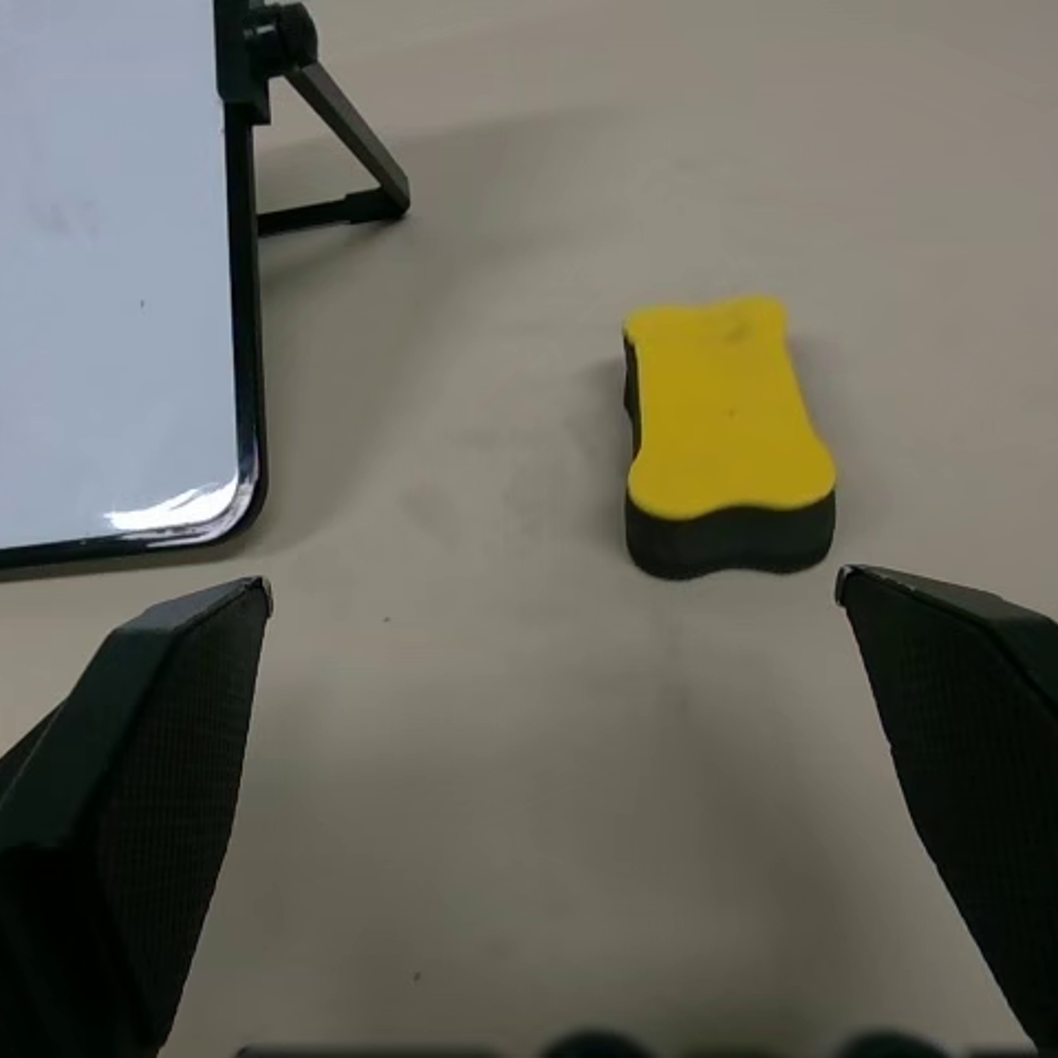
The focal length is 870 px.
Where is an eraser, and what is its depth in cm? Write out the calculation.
Location: (728, 437)
Edge pixels: (633, 444), (818, 432)
Span in pixels = sqrt((818 - 633)^2 + (444 - 432)^2) = 185 px
True span: about 3.3 cm
Depth = focal length * true span / span in pixels = 870 * 3.3 / 185 = 15.5 cm
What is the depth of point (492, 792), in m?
0.143
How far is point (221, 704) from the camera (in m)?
0.088
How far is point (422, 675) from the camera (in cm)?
16.1
